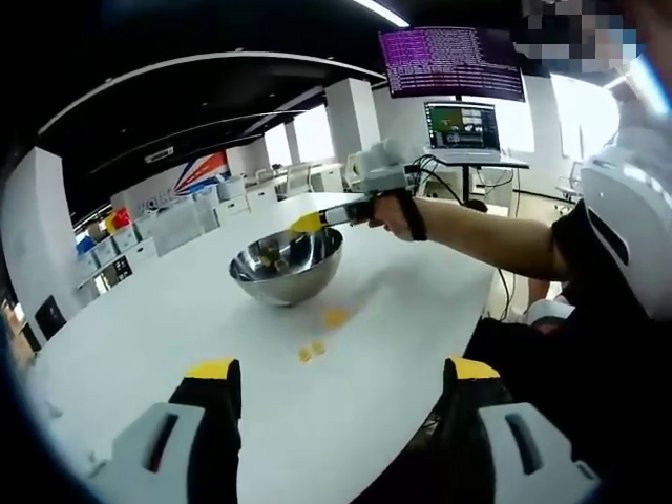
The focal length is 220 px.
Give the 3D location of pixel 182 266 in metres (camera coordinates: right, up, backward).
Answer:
(-0.600, -0.037, -0.669)

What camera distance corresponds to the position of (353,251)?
529mm

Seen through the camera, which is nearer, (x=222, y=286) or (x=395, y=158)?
(x=395, y=158)

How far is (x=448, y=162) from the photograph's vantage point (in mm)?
642

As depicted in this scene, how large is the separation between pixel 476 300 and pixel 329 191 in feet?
9.62

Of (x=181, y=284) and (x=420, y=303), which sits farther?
(x=181, y=284)

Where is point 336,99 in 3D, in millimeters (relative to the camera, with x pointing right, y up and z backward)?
(-139, 3094, -3591)

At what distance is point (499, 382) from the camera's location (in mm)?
69

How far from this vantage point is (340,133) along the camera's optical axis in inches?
154.77

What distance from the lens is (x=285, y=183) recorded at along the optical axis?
8.768ft

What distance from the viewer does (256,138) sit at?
5.68 m

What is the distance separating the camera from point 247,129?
540.4 centimetres

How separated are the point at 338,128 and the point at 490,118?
3826 millimetres

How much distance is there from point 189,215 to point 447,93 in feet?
5.19

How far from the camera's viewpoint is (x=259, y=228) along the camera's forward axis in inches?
34.22

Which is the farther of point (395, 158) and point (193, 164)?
point (193, 164)

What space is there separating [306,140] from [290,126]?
2.217 feet
